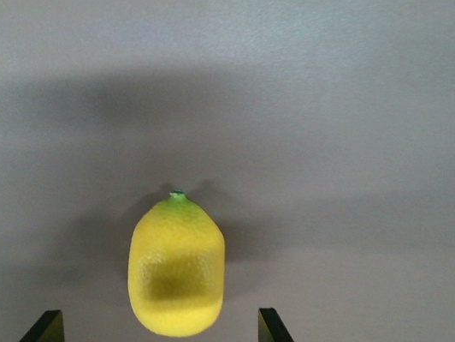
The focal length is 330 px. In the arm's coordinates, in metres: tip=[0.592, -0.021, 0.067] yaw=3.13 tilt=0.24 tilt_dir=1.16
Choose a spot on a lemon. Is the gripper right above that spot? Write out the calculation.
Lemon: pixel (176, 260)
Going straight down, the gripper lands at: (166, 289)
Error right in the picture ≈ 0.005 m
Error up in the picture ≈ 0.016 m
Picture right, in the arm's axes = (cos(yaw), sin(yaw)) = (cos(3.13), sin(3.13)) = (-1.000, 0.012)
Picture up, in the arm's axes = (-sin(yaw), cos(yaw)) = (-0.012, -1.000)
Move = error right × picture right + error up × picture up = 0.005 × (-1.000, 0.012) + 0.016 × (-0.012, -1.000) = (-0.005, -0.016) m
Target = tip + move = (0.592, -0.021) + (-0.005, -0.016) = (0.587, -0.037) m
Distance to move = √((-0.005)² + (-0.016)²) = 0.017 m
Lined up (within 0.02 m)? 0.017 < 0.02, so yes
